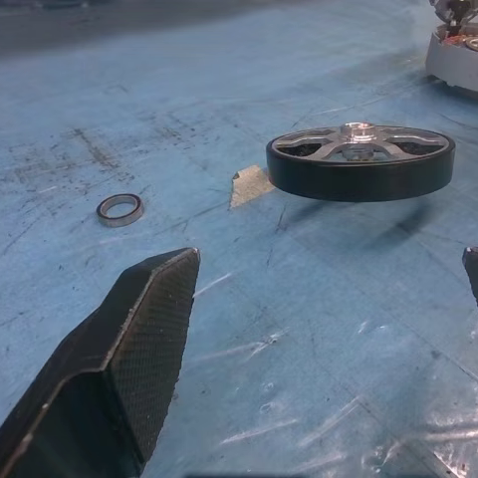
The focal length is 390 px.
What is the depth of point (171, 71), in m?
0.316
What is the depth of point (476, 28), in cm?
27.3
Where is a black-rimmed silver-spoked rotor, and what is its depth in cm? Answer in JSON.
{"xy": [408, 166], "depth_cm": 14.2}
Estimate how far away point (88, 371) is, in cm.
5.8
